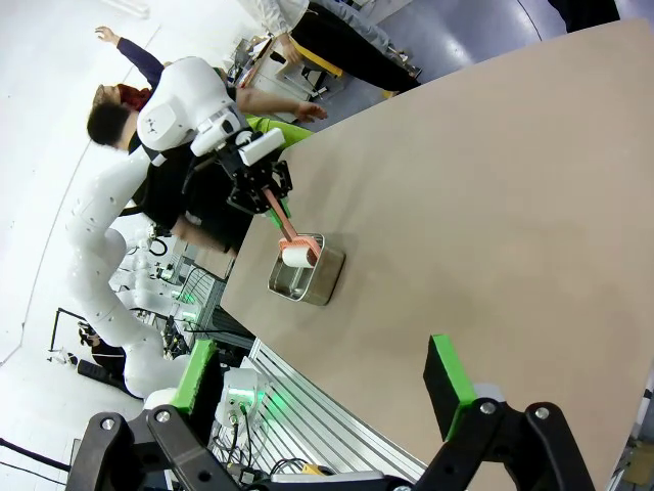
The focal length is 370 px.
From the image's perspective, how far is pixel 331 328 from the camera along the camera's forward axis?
62.2cm

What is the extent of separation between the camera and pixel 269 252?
3.303 ft

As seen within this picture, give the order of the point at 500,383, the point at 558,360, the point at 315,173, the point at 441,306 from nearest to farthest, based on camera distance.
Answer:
the point at 558,360, the point at 500,383, the point at 441,306, the point at 315,173

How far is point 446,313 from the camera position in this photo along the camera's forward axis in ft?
1.431

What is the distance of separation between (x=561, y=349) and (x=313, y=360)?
16.77 inches

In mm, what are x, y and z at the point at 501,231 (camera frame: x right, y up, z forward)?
(206, 24, 410)

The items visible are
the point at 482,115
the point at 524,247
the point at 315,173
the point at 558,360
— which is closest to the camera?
the point at 558,360

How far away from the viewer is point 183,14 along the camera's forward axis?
3926 millimetres

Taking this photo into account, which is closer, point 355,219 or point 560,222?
point 560,222

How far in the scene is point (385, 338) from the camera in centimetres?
50.7

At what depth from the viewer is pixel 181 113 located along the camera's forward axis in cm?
57.1

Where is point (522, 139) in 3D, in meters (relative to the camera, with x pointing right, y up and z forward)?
(0.255, 0.147, 0.426)

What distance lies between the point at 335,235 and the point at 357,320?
8.61 inches

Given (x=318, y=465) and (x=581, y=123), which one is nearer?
(x=581, y=123)

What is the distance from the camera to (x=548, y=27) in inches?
63.24

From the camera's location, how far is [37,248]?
337.0 centimetres

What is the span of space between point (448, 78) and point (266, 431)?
956 millimetres

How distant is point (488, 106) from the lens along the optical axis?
502 mm

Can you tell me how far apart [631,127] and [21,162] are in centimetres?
504.4

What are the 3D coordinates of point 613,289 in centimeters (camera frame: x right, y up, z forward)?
(26.3, -3.5, 26.9)

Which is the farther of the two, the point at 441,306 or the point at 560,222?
the point at 441,306

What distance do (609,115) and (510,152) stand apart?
148 mm

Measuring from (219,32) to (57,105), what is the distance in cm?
230.6
